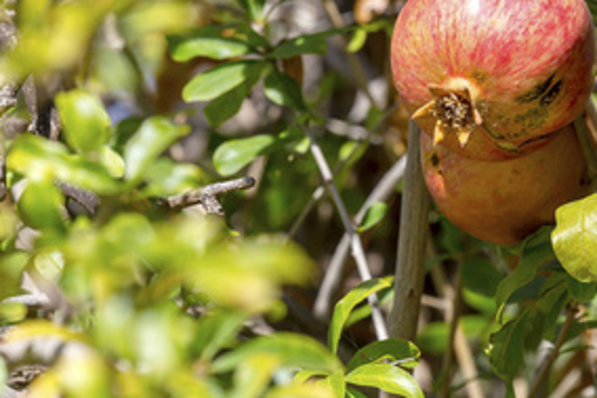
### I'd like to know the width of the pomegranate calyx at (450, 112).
2.6 cm

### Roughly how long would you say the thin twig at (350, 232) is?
11.2 cm

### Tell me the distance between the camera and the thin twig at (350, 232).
84.3 cm

